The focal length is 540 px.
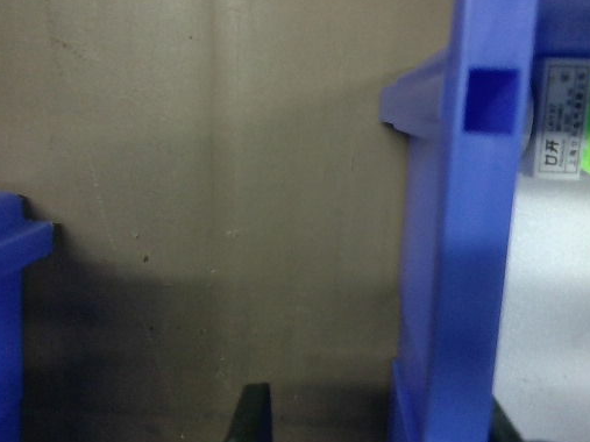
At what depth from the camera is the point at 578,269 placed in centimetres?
19.8

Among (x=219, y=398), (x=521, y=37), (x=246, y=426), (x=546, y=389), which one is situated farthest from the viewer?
(x=219, y=398)

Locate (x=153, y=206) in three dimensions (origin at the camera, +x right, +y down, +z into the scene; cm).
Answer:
(-5.8, -0.6, 22.4)

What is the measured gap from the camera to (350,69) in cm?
20.6

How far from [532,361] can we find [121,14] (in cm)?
20.8

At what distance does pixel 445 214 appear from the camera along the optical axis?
0.090m

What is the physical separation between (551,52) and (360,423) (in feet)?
0.555

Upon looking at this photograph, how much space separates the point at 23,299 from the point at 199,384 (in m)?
0.083

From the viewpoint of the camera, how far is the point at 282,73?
0.684 ft

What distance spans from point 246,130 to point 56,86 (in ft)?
0.250

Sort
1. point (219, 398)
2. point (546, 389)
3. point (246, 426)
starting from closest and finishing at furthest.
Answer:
point (246, 426) → point (546, 389) → point (219, 398)

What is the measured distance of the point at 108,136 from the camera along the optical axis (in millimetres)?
219

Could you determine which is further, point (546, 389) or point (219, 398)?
point (219, 398)

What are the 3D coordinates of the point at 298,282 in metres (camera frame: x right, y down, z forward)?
(0.002, 0.026, 0.225)

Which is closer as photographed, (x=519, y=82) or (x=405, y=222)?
(x=519, y=82)

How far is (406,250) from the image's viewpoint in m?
0.214

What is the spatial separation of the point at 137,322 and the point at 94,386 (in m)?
0.037

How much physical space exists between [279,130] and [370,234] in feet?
0.182

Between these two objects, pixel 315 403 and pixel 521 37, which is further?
pixel 315 403

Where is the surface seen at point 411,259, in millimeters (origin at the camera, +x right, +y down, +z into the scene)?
(44, 15, 204)

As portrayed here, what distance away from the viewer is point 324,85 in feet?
0.682

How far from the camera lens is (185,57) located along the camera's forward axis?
210mm

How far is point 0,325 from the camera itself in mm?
222
